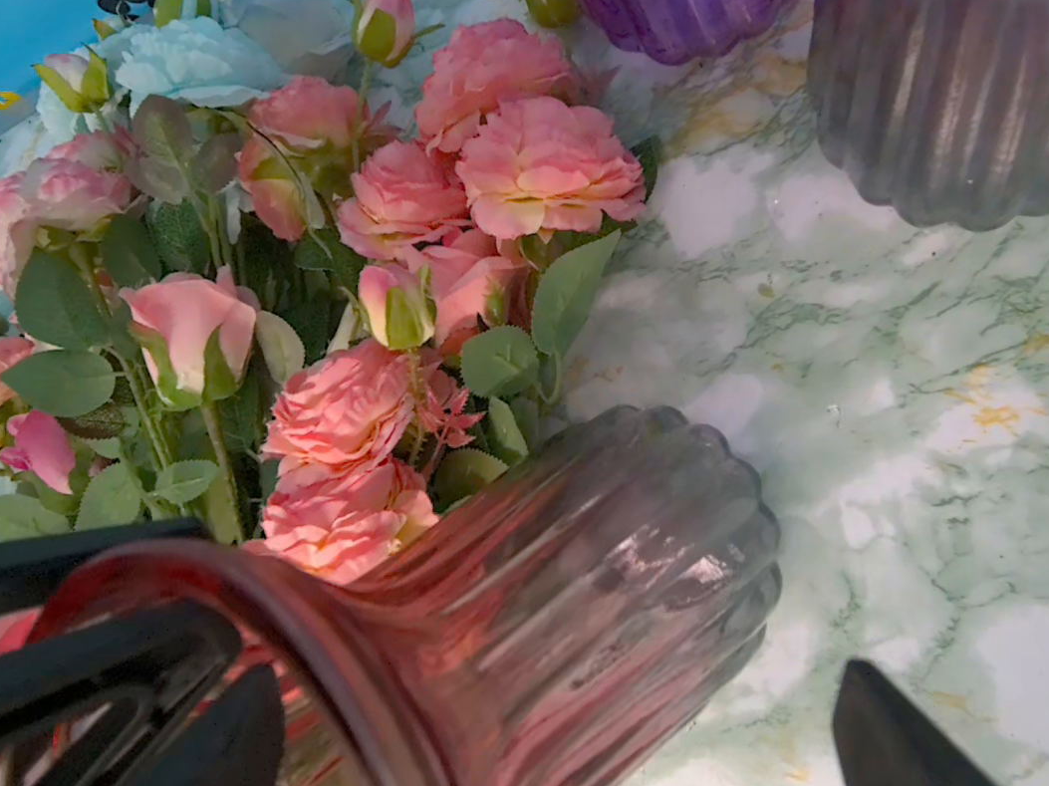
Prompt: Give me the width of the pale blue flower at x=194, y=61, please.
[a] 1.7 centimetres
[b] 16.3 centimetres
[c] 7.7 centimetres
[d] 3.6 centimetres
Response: [d]

